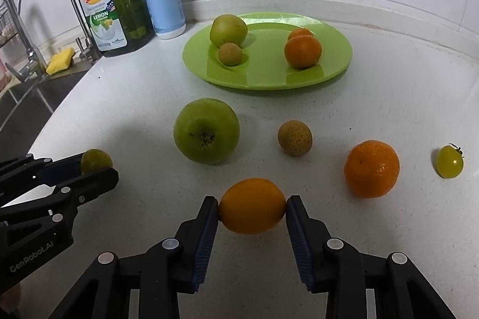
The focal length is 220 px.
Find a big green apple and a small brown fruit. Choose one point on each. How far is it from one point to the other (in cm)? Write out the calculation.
Big green apple: pixel (206, 130), depth ≈ 15.1 cm
Small brown fruit: pixel (230, 54), depth ≈ 24.6 cm
Offset across the image ≈ 9.4 cm
Depth offset = 24.6 - 15.1 = 9.5 cm
Distance = √(offset across the image² + depth offset²) = √(9.4² + 9.5²) = 13.4 cm
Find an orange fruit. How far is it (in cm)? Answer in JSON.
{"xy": [252, 205], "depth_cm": 11.2}
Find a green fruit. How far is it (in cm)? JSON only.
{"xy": [228, 30], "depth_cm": 25.9}
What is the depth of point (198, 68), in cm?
24.0
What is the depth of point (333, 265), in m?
0.069
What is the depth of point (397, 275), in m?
0.055
